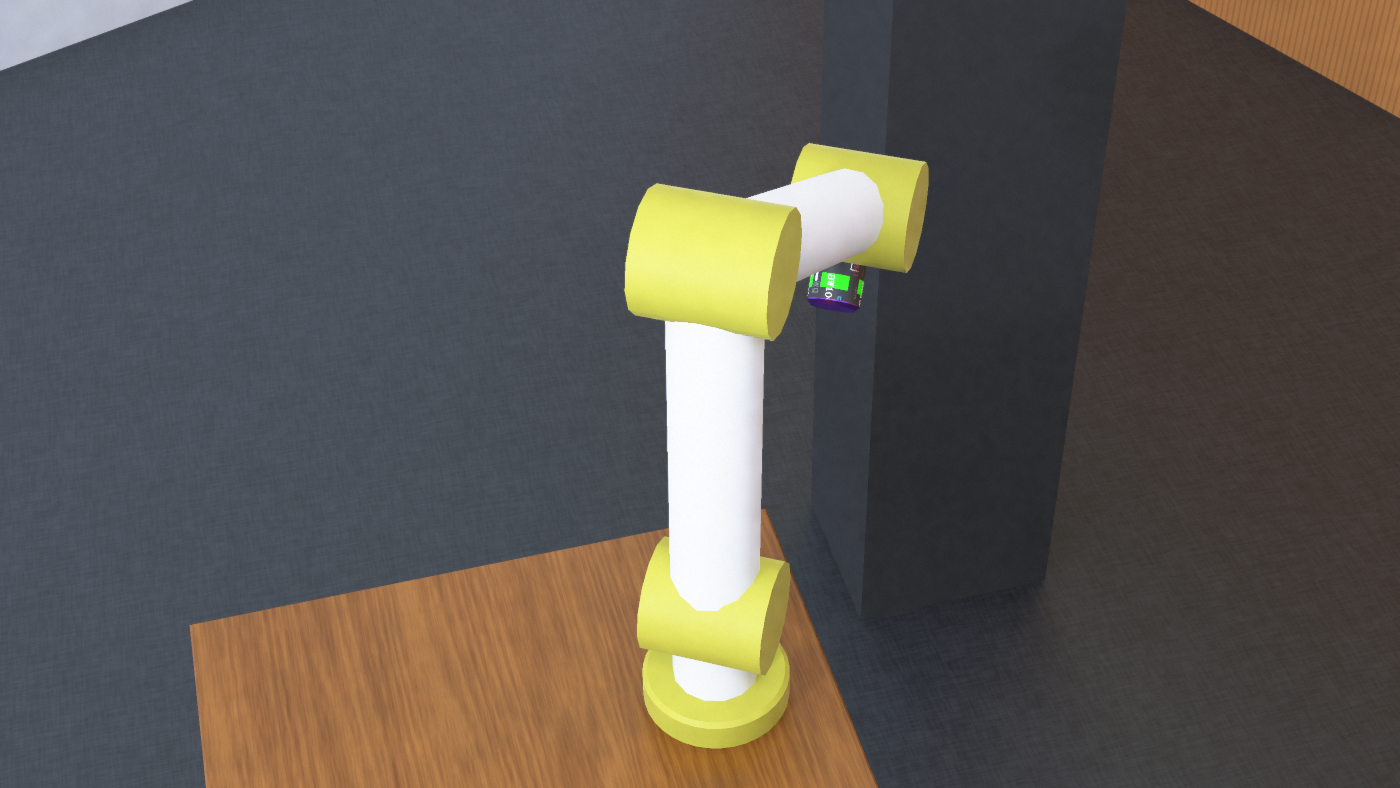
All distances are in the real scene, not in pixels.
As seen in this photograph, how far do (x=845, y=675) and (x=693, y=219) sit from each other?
1.670 meters

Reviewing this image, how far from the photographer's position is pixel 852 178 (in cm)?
174.4

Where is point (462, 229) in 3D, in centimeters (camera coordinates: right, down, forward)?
(-45.0, -31.2, 384.9)

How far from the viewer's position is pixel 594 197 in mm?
3915

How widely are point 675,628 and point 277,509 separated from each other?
1.741 m

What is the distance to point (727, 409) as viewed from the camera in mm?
1551

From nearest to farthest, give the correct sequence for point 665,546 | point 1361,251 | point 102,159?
point 665,546 < point 1361,251 < point 102,159

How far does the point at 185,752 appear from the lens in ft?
9.667

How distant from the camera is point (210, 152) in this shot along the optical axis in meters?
4.049

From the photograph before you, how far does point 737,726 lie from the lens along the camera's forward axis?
1751mm

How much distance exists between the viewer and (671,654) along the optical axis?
1728mm

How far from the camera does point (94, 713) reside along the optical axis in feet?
9.852

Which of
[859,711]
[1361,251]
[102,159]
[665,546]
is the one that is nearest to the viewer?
[665,546]

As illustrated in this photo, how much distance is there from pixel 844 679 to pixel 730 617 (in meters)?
1.373

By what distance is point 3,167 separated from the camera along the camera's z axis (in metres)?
4.025

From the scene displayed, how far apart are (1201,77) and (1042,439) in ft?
5.016

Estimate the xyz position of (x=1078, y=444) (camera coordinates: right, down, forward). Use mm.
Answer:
(631, 84, 3386)

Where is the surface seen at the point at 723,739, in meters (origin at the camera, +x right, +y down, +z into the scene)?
(0.020, 0.299, 1.759)

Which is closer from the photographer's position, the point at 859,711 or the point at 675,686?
the point at 675,686

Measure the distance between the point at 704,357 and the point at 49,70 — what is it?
3.153 meters

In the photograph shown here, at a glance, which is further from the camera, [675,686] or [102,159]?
[102,159]

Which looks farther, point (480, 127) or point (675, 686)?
point (480, 127)

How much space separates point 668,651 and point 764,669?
0.083 meters
